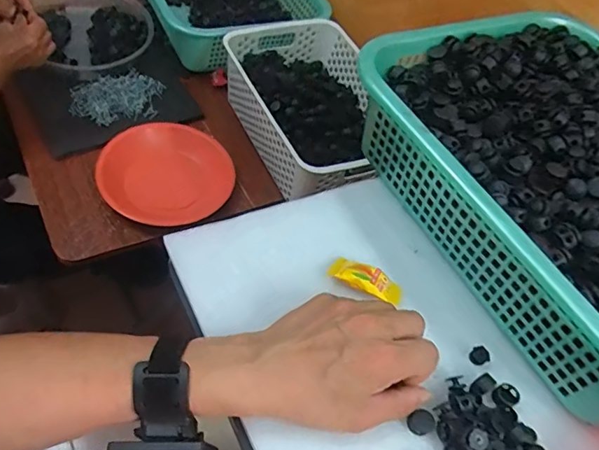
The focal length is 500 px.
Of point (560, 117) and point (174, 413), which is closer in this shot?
point (174, 413)

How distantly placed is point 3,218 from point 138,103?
0.962 feet

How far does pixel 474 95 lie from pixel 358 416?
320mm

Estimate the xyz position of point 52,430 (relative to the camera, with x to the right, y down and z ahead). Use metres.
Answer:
(-0.163, 0.135, 0.303)

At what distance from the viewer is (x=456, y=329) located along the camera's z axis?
420 mm

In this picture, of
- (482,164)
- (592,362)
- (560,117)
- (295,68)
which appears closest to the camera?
(592,362)

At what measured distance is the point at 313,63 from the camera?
0.923 metres

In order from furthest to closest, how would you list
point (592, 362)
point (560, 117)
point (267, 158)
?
point (267, 158) > point (560, 117) > point (592, 362)

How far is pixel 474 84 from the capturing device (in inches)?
19.88

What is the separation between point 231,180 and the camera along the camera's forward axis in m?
0.764

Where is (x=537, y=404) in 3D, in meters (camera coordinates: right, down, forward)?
(0.177, 0.136, 0.387)

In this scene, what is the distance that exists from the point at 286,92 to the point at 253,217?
0.376 m

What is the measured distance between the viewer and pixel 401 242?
461 millimetres

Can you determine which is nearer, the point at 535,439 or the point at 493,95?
the point at 535,439

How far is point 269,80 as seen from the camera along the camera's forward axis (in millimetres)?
789

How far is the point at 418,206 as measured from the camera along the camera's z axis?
459 mm

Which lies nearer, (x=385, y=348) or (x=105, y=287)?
(x=385, y=348)

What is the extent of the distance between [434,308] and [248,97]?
465 millimetres

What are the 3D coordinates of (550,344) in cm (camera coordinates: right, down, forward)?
(17.8, 8.7, 37.5)

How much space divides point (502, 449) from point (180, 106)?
2.289ft

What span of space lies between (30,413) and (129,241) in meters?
0.396

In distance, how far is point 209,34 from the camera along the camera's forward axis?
2.727 ft

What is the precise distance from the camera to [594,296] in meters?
0.358
